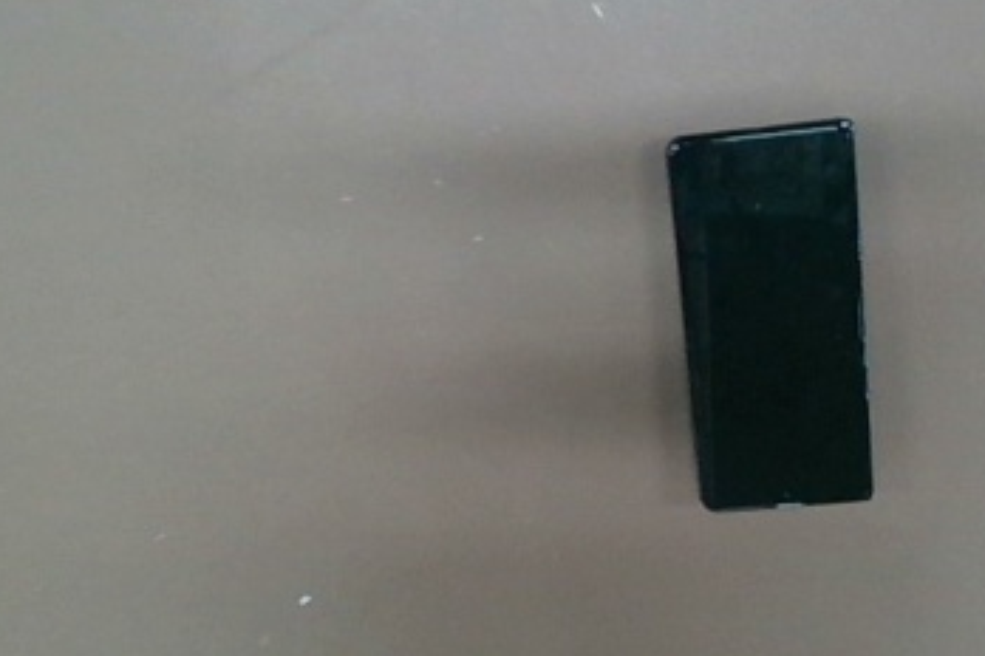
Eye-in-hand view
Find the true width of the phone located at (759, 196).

0.069 metres

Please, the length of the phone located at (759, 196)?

0.156 metres

